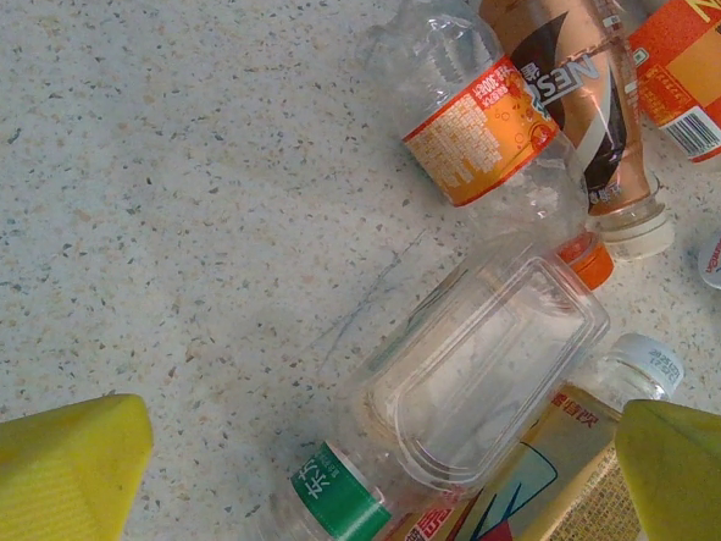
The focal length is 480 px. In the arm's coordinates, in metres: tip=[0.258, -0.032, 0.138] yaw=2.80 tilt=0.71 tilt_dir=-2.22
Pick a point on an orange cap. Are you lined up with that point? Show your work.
Orange cap: pixel (586, 253)
Where the gripper would land if it went straight down: (312, 376)
Offset right in the picture ≈ 0.121 m
Offset up in the picture ≈ 0.056 m
Picture right, in the arm's axes = (cos(yaw), sin(yaw)) = (cos(2.80), sin(2.80)) = (-0.942, 0.335)
Picture up, in the arm's axes = (-sin(yaw), cos(yaw)) = (-0.335, -0.942)
Move = offset right * picture right + offset up * picture up = 0.121 * (-0.942, 0.335) + 0.056 * (-0.335, -0.942) = (-0.133, -0.012) m
Target = tip + move = (0.258, -0.032) + (-0.133, -0.012) = (0.125, -0.044) m
Distance to move = sqrt((-0.133)^2 + (-0.012)^2) = 0.134 m
Lined up (within 0.02 m)? 0.134 >= 0.02, so no
